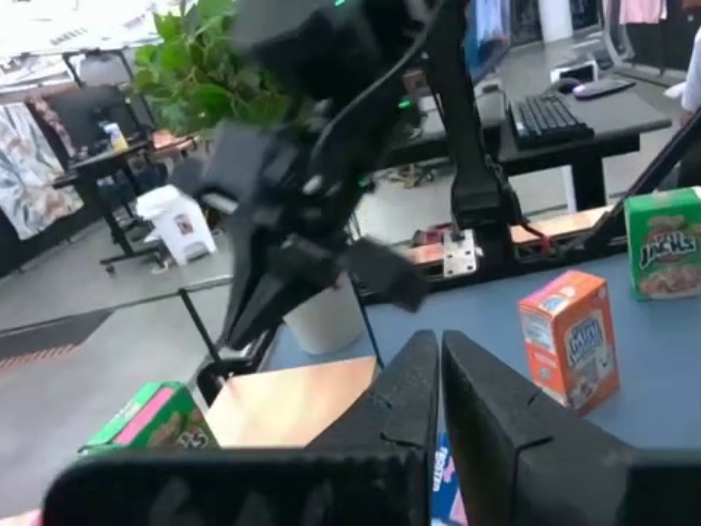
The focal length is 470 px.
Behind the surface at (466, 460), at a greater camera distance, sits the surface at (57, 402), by 242 cm.
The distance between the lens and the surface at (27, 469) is 207 cm.
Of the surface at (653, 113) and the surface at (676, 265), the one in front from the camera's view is the surface at (676, 265).
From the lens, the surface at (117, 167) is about 377 cm away.
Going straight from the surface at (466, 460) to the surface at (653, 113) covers 114 cm.
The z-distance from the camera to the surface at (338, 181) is 29 cm.
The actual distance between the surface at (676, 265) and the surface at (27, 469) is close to 247 cm.
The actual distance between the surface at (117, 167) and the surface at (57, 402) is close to 194 cm.
